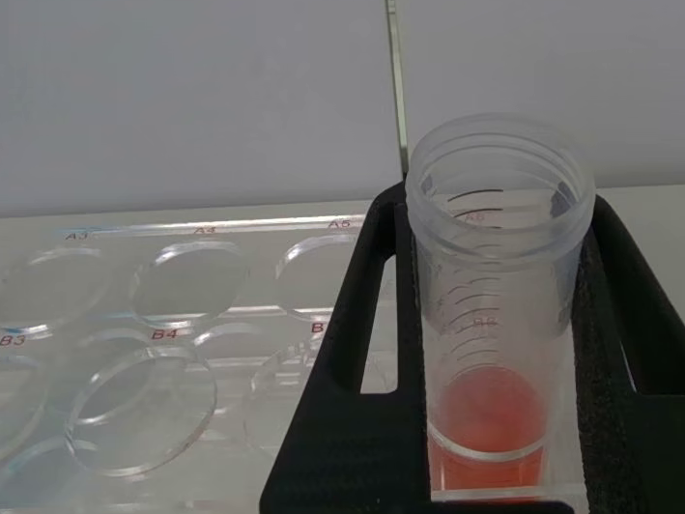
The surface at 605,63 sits 256 millimeters from the camera.
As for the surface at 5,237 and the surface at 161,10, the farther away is the surface at 5,237.
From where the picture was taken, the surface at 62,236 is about 322 millimeters away.
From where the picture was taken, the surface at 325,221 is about 318 millimeters away.
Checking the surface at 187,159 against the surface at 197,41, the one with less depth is the surface at 197,41.
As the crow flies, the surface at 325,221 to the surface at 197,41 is 103 millimeters.
